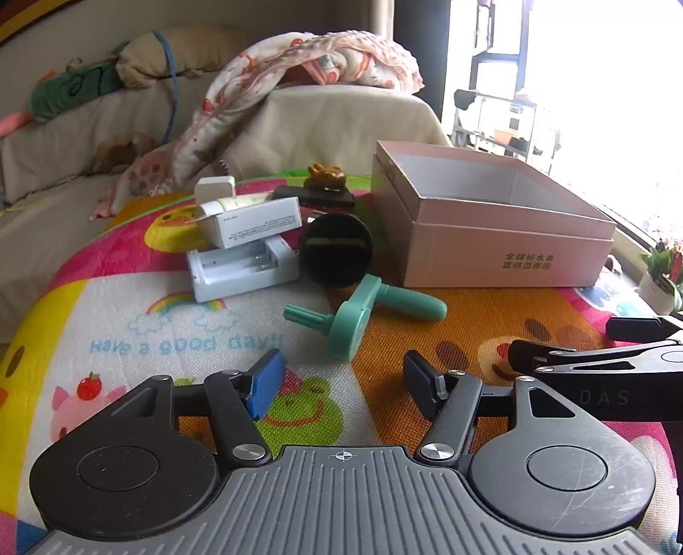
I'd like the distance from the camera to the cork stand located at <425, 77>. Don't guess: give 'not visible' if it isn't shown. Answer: not visible
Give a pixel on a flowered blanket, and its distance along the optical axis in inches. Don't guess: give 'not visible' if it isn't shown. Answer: <299, 64>, 15.7 inches
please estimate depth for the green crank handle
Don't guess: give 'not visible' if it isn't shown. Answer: 6.4 inches
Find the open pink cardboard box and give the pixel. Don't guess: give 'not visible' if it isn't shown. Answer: <504, 252>
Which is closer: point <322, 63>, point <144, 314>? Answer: Point <144, 314>
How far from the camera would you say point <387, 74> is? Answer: 18.8 inches
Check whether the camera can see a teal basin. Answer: No
